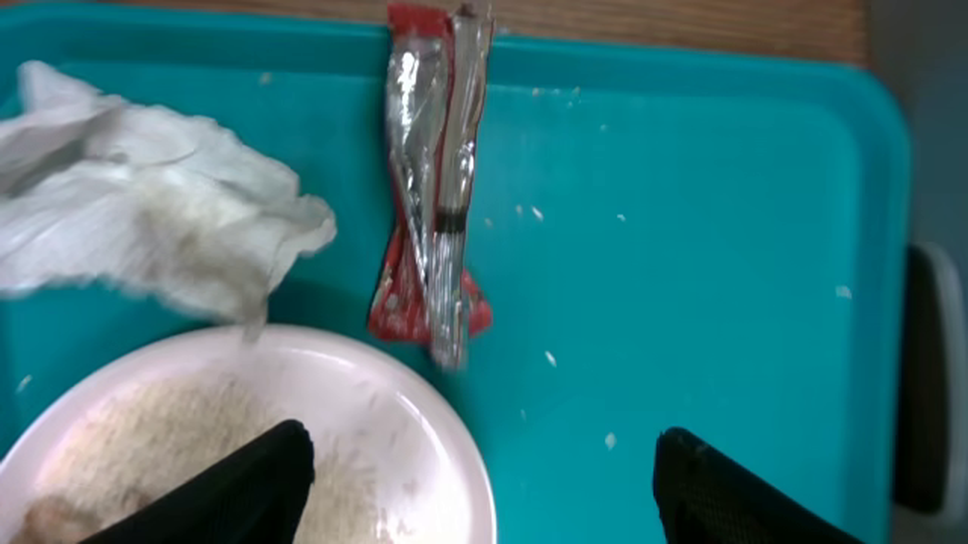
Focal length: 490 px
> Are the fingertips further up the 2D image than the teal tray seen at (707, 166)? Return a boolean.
false
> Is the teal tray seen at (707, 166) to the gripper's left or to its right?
right
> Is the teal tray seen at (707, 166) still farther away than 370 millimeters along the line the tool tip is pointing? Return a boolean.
false
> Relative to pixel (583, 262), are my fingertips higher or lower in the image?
lower
